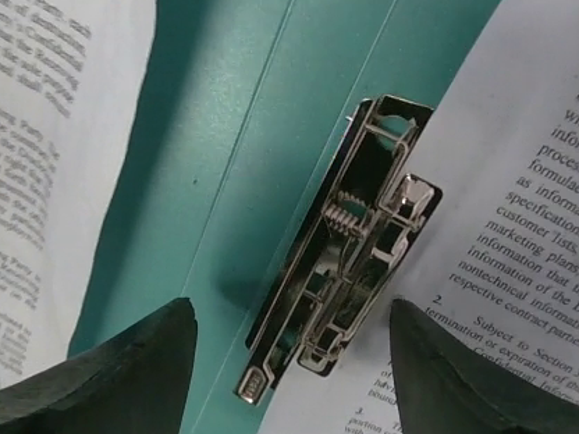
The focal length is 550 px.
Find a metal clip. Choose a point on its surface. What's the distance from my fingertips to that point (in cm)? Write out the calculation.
Where the fingertips would meet: pixel (290, 314), depth ~ 14.9 cm
Metal clip: pixel (369, 213), depth ~ 13.8 cm
Ahead = object depth - fingertip depth = 13.8 - 14.9 = -1.1 cm
Right of the fingertips ~ 2.0 cm
Down from the fingertips ~ -2.7 cm
Distance = sqrt(ahead**2 + right**2 + down**2) = sqrt((-1.1)**2 + 2.0**2 + (-2.7)**2) = 3.5 cm
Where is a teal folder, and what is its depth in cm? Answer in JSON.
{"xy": [301, 15], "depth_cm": 12.1}
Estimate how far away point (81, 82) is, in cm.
13.8
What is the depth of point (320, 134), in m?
0.133
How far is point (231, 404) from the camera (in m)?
0.183
